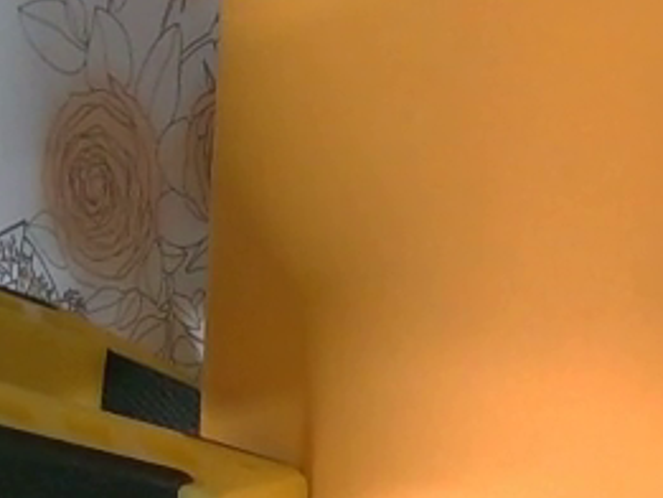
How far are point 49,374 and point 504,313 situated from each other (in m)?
0.086

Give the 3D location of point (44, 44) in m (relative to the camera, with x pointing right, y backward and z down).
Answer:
(-0.059, -0.222, -0.043)

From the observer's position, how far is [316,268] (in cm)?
15.8

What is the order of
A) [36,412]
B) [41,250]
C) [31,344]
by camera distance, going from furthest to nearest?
[41,250]
[31,344]
[36,412]

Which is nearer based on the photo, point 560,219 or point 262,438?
point 560,219

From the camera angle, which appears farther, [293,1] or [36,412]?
[293,1]

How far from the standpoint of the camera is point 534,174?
0.137 m

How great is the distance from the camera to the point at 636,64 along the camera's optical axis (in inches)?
4.99

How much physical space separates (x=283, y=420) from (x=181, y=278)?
0.046m

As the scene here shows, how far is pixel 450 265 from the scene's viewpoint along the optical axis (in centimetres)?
14.6

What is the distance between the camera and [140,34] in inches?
7.84

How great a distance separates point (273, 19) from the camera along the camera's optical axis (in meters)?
0.159

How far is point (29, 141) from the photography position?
22.9cm

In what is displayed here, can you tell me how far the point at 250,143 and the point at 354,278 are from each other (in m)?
0.028

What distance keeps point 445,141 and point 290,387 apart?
48 mm

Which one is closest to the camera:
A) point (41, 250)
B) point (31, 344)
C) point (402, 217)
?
point (402, 217)

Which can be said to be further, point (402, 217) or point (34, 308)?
point (34, 308)

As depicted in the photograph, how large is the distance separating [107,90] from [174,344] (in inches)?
2.06

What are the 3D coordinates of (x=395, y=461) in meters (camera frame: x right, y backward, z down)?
(0.010, -0.153, 0.033)

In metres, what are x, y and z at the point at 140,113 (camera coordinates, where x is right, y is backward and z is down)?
(-0.036, -0.202, -0.026)

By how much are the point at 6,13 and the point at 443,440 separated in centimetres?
14.3

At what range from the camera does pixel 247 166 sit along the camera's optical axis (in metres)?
0.164

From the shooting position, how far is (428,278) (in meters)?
0.148
